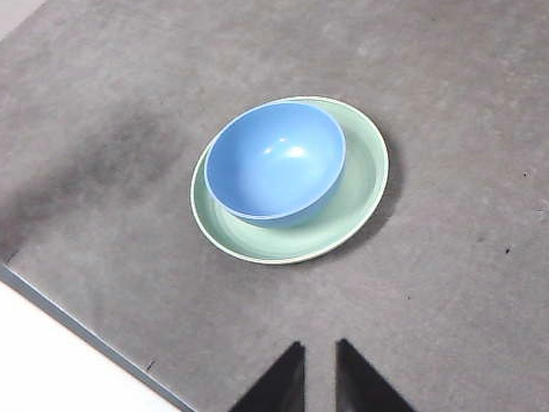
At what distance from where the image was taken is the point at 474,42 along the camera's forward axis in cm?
57.0

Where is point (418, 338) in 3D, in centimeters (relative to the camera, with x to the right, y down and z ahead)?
(11.8, 10.9, 41.7)

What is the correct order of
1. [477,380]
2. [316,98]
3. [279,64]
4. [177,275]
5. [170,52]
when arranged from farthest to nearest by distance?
1. [170,52]
2. [279,64]
3. [316,98]
4. [177,275]
5. [477,380]

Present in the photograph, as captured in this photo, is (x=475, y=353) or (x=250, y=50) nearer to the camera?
(x=475, y=353)

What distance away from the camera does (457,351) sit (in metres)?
0.40

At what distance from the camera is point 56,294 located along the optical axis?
54.0 cm

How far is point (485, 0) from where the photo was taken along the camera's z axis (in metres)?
0.60

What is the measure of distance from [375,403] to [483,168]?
0.44m

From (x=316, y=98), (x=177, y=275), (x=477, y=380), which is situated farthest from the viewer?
(x=316, y=98)

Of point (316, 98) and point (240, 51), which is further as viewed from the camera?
point (240, 51)

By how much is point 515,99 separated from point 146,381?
0.44 meters

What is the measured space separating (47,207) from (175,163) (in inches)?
5.97

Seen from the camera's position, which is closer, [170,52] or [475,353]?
[475,353]

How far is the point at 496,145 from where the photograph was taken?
493mm

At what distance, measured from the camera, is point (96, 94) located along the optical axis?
0.69m

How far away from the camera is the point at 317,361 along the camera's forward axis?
430 millimetres

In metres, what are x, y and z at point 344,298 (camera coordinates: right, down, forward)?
(0.061, 0.082, 0.452)

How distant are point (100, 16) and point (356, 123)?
449 mm

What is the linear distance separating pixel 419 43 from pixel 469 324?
1.091ft

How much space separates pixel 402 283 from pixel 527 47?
11.87 inches

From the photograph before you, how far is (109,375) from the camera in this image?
47.6 cm

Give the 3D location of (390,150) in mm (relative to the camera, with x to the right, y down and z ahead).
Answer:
(117, -57, 525)

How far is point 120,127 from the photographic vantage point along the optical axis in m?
0.65
